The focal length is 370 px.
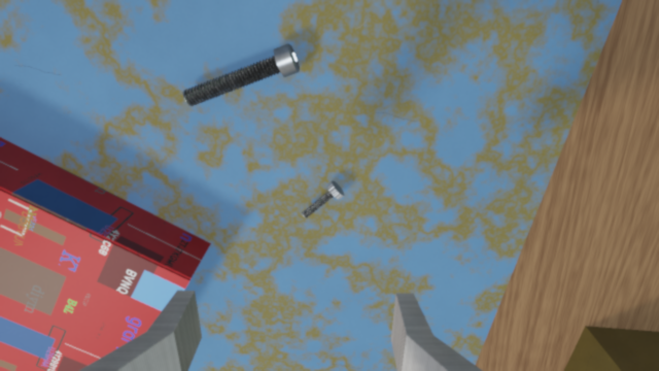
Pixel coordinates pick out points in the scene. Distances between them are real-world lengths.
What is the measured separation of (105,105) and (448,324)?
221mm

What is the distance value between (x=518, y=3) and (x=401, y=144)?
0.075m

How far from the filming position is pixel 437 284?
21.3 centimetres

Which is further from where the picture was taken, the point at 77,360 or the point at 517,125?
the point at 77,360

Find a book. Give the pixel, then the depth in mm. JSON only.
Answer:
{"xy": [79, 266], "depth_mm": 175}

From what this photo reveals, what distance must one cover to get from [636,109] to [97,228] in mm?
256

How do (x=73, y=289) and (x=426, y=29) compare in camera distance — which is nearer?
(x=426, y=29)

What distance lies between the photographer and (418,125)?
0.175m

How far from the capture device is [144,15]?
159mm

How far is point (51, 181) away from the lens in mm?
178

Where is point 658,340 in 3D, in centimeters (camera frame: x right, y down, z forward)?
(19.5, 9.2, 22.0)

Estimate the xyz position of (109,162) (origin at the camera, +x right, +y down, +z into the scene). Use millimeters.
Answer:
(-111, -12, 187)

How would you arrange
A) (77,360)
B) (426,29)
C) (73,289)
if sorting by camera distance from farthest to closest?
(77,360)
(73,289)
(426,29)

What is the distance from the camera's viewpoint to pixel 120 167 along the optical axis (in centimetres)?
18.8

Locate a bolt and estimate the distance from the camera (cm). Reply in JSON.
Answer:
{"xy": [324, 198], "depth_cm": 18.5}

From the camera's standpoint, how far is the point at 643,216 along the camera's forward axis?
0.640 feet

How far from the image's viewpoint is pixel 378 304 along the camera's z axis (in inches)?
8.65

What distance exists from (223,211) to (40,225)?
0.080m

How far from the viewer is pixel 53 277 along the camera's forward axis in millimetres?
178
